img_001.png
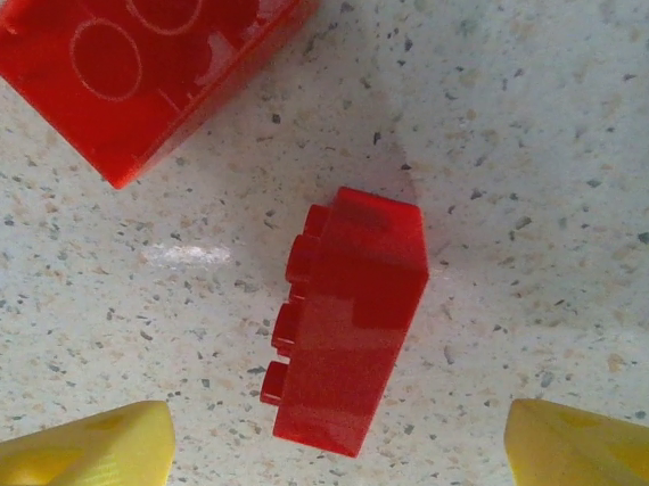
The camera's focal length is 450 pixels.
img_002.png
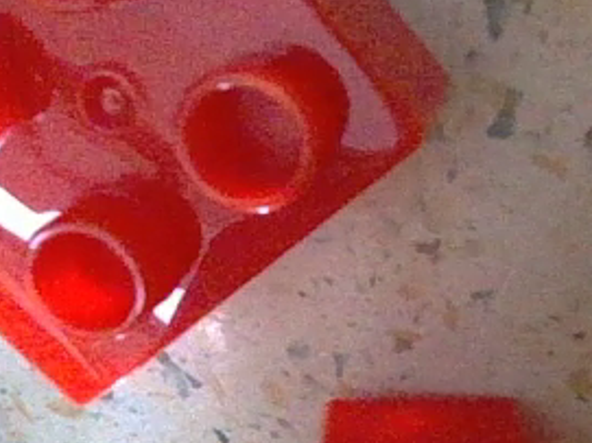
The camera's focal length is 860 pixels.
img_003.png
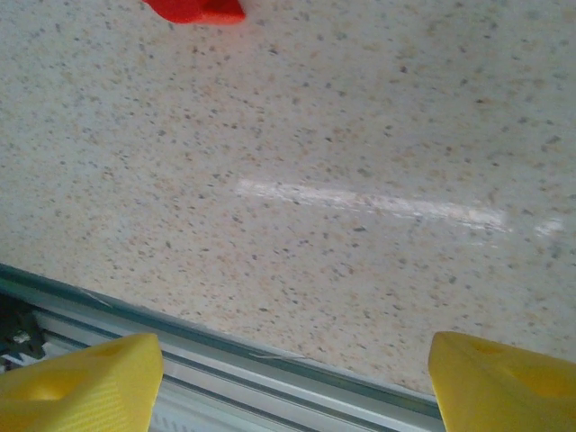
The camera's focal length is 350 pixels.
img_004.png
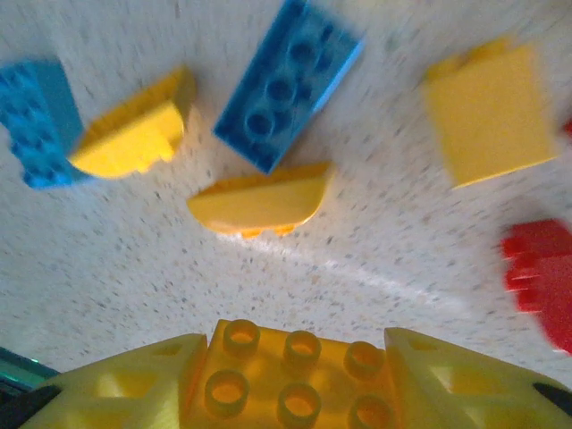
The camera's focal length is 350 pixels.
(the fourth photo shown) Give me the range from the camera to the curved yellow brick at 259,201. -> 0.146 m.
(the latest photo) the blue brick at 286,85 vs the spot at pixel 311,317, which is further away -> The spot at pixel 311,317.
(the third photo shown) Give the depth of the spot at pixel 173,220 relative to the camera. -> 0.214 m.
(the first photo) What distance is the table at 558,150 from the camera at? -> 0.091 m.
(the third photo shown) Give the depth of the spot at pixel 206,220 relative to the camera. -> 0.204 m.
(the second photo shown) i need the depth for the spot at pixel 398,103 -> 0.058 m.
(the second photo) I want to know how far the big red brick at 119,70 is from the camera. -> 0.060 m.
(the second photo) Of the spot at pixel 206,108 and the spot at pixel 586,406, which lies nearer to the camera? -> The spot at pixel 206,108.
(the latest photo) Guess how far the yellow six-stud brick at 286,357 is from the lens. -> 0.086 m.
